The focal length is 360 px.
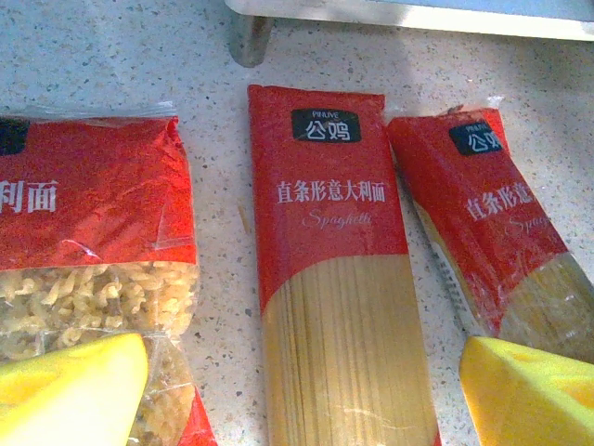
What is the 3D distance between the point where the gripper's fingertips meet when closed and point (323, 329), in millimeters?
84

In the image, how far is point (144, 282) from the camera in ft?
0.48

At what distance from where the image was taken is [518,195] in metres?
0.21

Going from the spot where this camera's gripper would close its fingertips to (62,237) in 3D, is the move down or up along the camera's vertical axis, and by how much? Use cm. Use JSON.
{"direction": "up", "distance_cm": 2.9}

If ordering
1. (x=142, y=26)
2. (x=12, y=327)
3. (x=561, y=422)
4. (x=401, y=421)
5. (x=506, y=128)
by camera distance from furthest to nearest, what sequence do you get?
(x=506, y=128), (x=142, y=26), (x=401, y=421), (x=12, y=327), (x=561, y=422)

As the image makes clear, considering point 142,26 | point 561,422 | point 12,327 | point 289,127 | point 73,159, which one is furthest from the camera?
point 142,26

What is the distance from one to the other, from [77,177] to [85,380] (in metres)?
0.10

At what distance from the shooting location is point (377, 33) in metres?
0.27

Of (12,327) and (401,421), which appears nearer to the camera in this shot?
(12,327)

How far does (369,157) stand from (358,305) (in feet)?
0.27

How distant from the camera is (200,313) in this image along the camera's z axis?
0.19 meters

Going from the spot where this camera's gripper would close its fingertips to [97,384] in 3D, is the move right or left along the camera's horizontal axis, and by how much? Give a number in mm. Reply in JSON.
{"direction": "left", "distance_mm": 42}

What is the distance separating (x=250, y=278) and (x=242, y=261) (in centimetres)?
1.0

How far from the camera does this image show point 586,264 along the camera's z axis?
26.1 cm

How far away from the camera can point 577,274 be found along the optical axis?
192 millimetres

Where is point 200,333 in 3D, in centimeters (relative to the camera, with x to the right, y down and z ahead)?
(-4.9, 5.6, 18.4)

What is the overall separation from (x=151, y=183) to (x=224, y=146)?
67mm

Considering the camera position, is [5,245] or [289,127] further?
[289,127]

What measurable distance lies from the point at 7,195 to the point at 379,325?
16.8cm

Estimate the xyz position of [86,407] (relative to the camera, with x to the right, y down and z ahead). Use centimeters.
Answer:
(-4.1, 3.6, 7.0)

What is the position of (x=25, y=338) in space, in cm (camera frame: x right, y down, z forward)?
(-9.6, 4.1, 12.6)

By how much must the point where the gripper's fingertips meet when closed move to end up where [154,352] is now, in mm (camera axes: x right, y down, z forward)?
(-58, 17, 49)

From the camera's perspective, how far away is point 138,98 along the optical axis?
0.21 metres

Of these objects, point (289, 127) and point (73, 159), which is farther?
point (289, 127)

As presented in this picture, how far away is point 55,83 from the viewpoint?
0.20 meters

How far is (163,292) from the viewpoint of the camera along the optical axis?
0.498ft

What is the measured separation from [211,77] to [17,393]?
19.7cm
